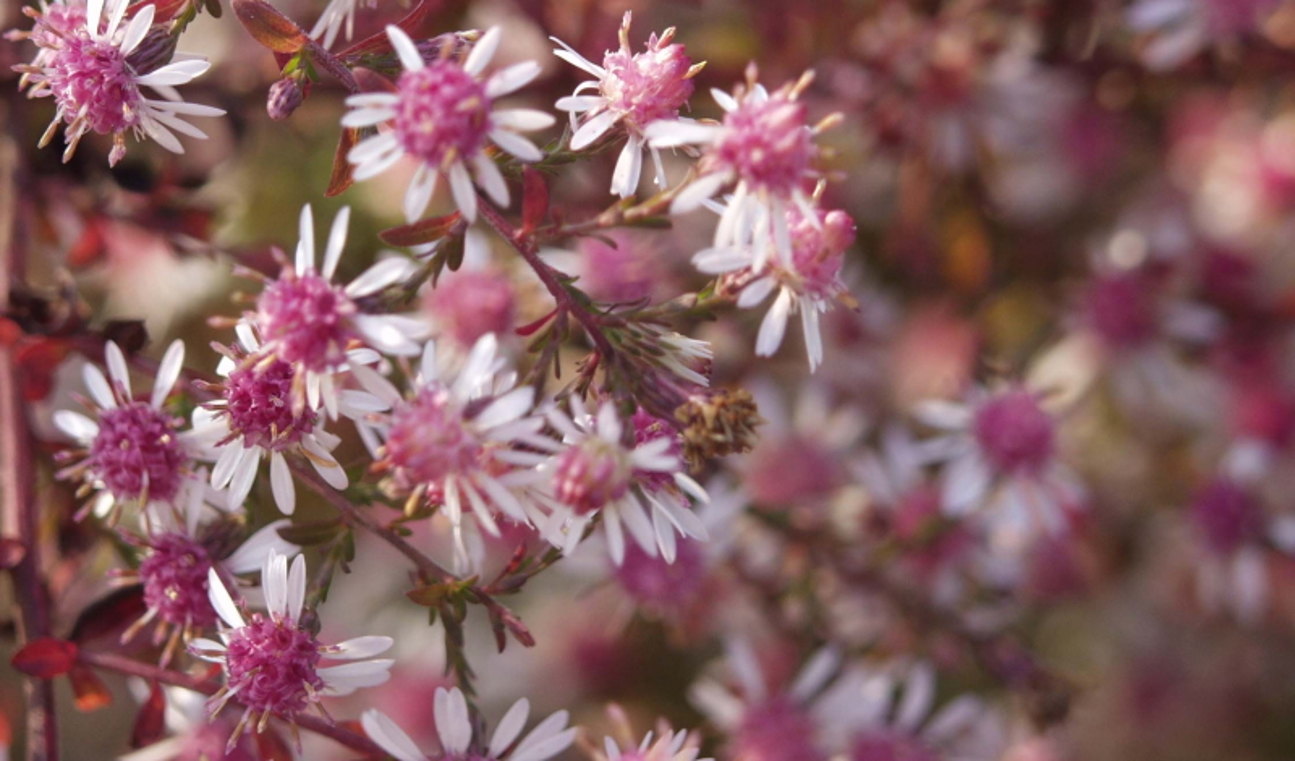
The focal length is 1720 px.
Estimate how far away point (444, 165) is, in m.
0.104
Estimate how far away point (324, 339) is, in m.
0.105
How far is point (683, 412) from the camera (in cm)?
10.3
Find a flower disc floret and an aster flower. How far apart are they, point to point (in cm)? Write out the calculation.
Flower disc floret: pixel (441, 114), depth ~ 10.3 cm
Aster flower: pixel (462, 439), depth ~ 10.5 cm
Difference across the image ~ 2.0 cm
Depth difference = 10.5 - 10.3 = 0.2 cm
Distance = sqrt(difference across the image**2 + depth difference**2) = sqrt(2.0**2 + 0.2**2) = 2.0 cm
